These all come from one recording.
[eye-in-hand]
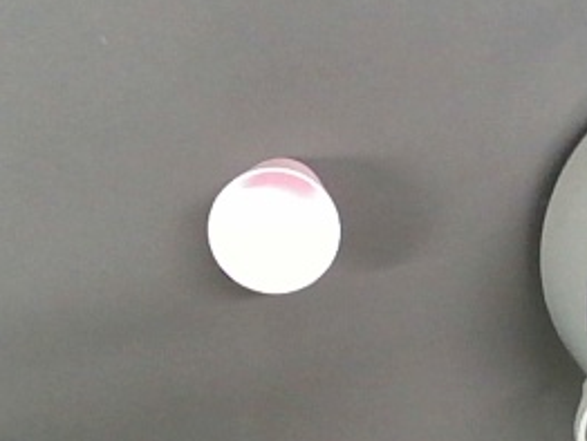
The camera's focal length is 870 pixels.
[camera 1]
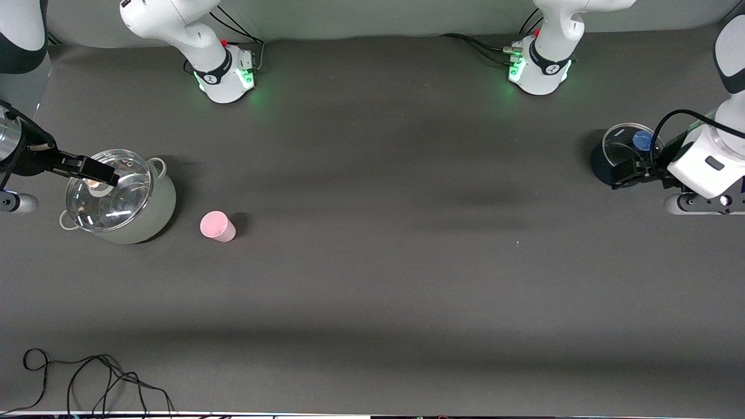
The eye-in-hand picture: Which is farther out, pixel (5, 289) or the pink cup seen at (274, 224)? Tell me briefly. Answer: Farther: pixel (5, 289)
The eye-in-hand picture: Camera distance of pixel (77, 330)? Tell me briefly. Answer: 62.3 centimetres, roughly.
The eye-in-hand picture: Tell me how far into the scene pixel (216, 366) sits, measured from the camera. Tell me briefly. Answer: Its depth is about 62.5 centimetres.
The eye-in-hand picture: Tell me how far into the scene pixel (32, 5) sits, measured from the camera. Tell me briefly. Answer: Looks like 57.1 centimetres.
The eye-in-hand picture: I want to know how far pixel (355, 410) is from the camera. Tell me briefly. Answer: The depth is 62.9 centimetres.
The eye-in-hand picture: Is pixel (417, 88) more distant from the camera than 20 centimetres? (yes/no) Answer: Yes.
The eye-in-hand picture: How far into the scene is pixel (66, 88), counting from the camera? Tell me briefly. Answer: Pixel (66, 88) sits about 58.3 centimetres away.
